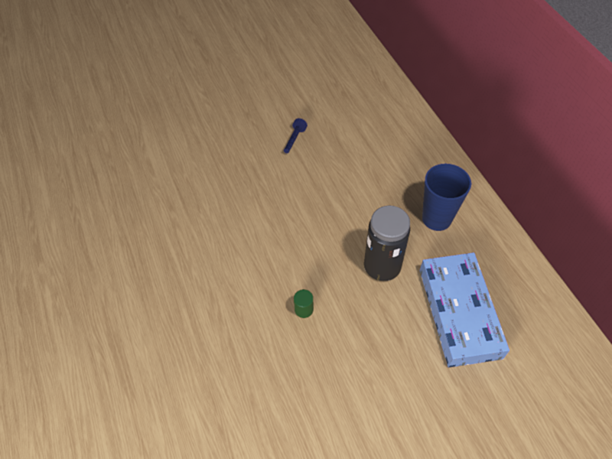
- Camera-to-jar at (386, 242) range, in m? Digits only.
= 0.88
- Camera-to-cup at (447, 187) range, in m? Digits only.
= 1.01
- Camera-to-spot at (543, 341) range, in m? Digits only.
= 0.91
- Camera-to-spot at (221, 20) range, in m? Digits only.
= 1.37
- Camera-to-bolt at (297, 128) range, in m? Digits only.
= 1.15
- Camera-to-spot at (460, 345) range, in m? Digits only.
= 0.87
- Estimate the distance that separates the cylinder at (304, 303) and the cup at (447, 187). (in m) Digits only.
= 0.33
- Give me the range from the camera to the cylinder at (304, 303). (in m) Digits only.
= 0.91
